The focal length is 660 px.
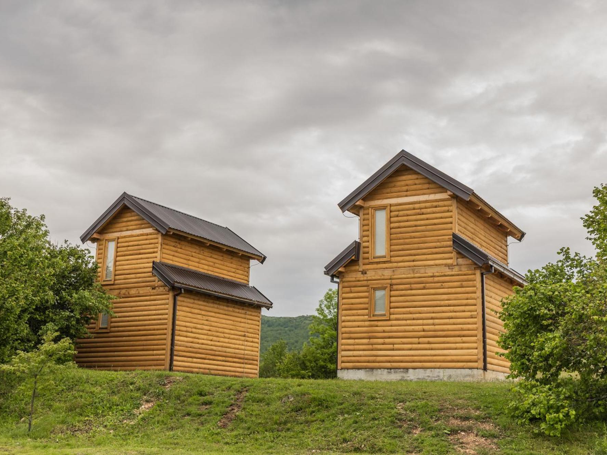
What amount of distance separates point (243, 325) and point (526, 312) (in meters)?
19.3

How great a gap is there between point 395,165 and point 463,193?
3106mm

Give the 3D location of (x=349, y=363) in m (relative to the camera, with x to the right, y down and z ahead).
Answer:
(1.89, 5.58, 26.91)

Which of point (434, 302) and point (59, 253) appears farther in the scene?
point (59, 253)

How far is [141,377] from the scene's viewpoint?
25.9m

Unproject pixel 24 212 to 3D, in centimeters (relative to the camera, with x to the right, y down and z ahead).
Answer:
(-1455, -78, 3416)

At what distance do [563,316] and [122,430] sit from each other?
46.9 ft

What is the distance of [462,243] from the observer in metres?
25.7

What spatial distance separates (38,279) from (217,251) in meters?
10.0

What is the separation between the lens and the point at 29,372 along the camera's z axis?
2206cm

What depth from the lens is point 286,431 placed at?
20.1 metres

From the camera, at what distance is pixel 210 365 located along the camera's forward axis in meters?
32.5

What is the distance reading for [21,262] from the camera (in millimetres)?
27535

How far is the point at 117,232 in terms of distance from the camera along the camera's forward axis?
33815 millimetres

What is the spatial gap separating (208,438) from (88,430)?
450cm

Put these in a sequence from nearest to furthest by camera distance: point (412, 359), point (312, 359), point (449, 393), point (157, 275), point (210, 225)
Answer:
1. point (449, 393)
2. point (412, 359)
3. point (157, 275)
4. point (210, 225)
5. point (312, 359)

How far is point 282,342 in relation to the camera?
6788 cm

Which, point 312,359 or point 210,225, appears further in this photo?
point 312,359

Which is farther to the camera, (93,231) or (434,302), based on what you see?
(93,231)

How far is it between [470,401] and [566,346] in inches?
163

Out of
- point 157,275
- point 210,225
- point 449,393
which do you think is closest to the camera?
point 449,393

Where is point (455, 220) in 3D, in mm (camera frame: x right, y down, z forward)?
(6109, -275, 26389)

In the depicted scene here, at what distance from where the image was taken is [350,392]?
71.3 feet
